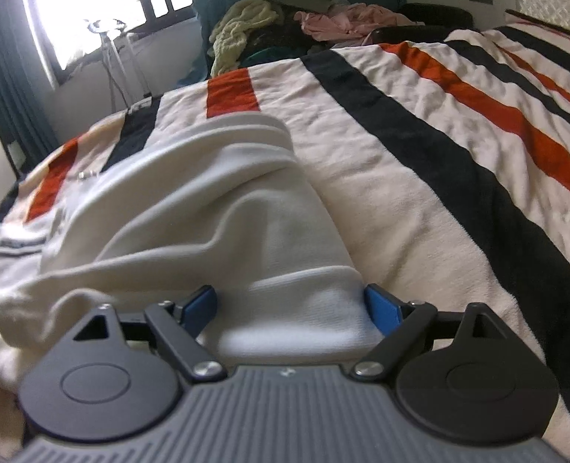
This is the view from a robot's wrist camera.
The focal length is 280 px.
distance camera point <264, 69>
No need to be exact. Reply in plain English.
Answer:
That's 0.52m.
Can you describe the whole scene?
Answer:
A bed is covered with a cream blanket that has black and reddish-orange stripes, and a pale, bunched-up piece of cloth lies on it near the gripper. Behind the bed are a bright window, a thin pale stand and some crumpled fabrics. The black gripper reaches in from the bottom edge of the view.
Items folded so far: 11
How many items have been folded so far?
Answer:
So far, 11 items have been folded.
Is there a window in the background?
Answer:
Yes, part of a bright window shows at the top left.
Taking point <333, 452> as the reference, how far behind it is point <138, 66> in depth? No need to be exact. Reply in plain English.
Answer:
Roughly 1.19m farther from the camera.
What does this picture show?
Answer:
A dark gripper with blue inner pads is in front of a bundle of pale cloth on a bed with a striped cover.
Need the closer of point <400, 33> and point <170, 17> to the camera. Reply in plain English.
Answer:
It looks like point <400, 33> is nearer.
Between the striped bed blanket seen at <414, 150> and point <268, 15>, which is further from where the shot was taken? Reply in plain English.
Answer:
Point <268, 15> sits farther back.
